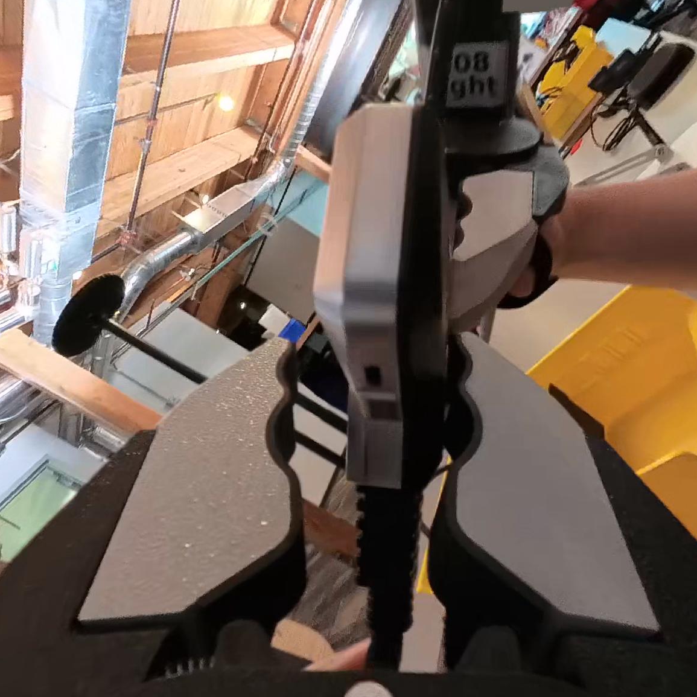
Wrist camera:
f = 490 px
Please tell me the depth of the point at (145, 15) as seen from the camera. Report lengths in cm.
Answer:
384.2 cm from the camera.
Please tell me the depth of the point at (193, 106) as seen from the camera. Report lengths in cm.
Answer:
520.2 cm from the camera.
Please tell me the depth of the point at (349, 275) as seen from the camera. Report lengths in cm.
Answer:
8.2 cm from the camera.
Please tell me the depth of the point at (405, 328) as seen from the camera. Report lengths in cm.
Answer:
8.6 cm from the camera.
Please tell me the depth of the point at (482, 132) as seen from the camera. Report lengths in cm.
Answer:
22.4 cm from the camera.
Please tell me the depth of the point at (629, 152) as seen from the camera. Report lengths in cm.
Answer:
105.1 cm from the camera.
